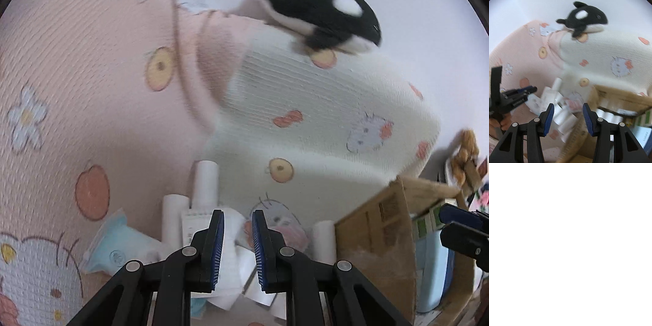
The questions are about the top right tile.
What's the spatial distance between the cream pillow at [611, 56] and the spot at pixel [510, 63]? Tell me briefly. Roughly 18.8 inches.
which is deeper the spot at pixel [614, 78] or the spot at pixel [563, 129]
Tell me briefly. The spot at pixel [614, 78] sits farther back.
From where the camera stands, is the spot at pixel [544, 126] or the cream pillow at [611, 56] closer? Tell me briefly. The spot at pixel [544, 126] is nearer the lens.
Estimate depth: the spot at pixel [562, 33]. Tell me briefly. 12.7 inches or so.
